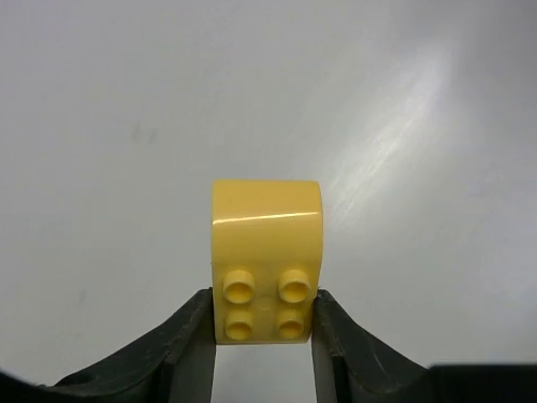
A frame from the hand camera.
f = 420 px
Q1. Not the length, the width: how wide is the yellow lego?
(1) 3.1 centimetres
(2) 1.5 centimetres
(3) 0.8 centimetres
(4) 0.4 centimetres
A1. 1

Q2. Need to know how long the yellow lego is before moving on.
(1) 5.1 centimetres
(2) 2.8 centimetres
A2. 1

